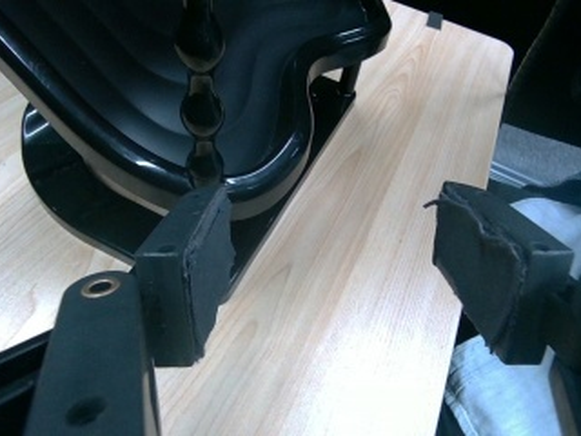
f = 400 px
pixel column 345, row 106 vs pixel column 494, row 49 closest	Pixel column 345, row 106
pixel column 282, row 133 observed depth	210 mm
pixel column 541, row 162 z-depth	1385 mm
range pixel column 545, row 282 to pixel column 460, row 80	464 mm
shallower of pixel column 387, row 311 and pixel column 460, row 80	Pixel column 387, row 311
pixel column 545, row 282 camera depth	71 mm
